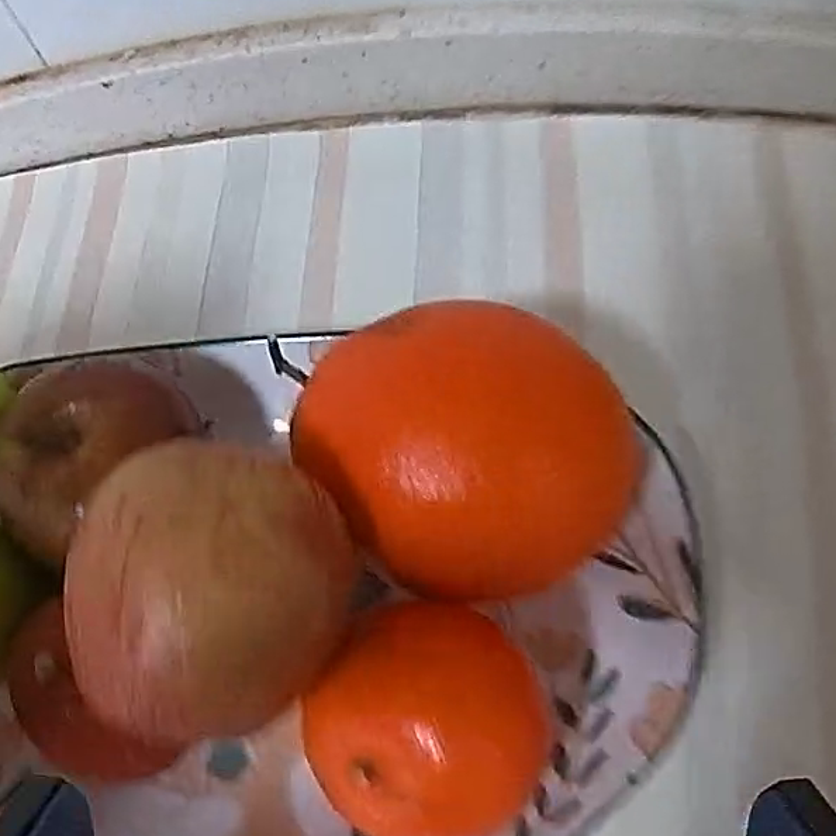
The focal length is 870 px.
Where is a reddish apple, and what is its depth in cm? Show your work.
Position in the image: (213, 591)
Edges: (196, 744), (230, 440)
Apparent span = √((230 - 196)² + (744 - 440)²) = 306 px
Real span ≈ 6.4 cm
Depth = focal length · real span / apparent span = 870 · 6.4 / 306 = 18.2 cm
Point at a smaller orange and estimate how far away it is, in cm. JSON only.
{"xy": [424, 725], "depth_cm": 18.6}
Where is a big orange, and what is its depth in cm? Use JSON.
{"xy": [466, 444], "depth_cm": 18.6}
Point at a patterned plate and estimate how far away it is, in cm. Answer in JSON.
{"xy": [670, 577], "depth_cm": 22.5}
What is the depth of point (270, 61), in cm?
27.9
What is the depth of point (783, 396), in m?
0.259
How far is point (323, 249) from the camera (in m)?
0.294
